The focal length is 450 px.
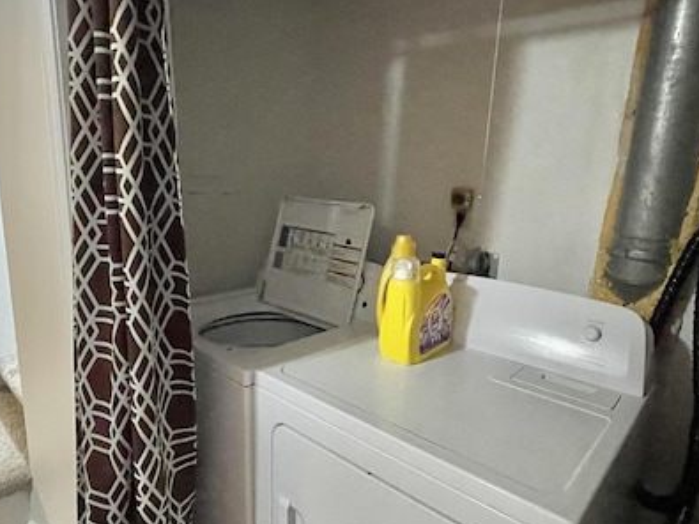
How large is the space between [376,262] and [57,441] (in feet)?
4.02

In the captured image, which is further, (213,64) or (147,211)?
(213,64)

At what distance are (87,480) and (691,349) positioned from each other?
164 centimetres

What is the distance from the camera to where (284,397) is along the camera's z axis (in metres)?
1.04

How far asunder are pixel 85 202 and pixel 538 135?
134 centimetres

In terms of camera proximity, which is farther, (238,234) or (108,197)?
(238,234)

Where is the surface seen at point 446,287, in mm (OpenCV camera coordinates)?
(283, 77, 1267)

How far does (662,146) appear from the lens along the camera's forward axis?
115 centimetres

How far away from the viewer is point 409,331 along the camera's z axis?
1154 millimetres

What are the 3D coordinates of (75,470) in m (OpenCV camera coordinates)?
(-0.79, 0.61, 1.30)

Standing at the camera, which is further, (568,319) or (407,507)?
(568,319)

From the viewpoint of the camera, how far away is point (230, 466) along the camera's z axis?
1184 millimetres

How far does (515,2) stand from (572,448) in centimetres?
140

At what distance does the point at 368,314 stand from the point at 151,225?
2.65 feet

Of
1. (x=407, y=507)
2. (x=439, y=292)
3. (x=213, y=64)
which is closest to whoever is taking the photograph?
(x=407, y=507)

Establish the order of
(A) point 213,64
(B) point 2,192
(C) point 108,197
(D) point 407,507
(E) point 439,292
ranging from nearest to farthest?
(D) point 407,507 → (C) point 108,197 → (E) point 439,292 → (B) point 2,192 → (A) point 213,64

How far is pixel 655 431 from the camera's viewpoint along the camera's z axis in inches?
50.0

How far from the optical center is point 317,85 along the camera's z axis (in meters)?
2.14

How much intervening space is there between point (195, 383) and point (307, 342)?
12.7 inches

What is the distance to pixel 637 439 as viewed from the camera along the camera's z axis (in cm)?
99

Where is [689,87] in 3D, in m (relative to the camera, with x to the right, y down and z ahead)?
(0.86, -0.44, 1.11)

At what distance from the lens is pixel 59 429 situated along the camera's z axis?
1397mm

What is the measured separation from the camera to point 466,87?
164cm
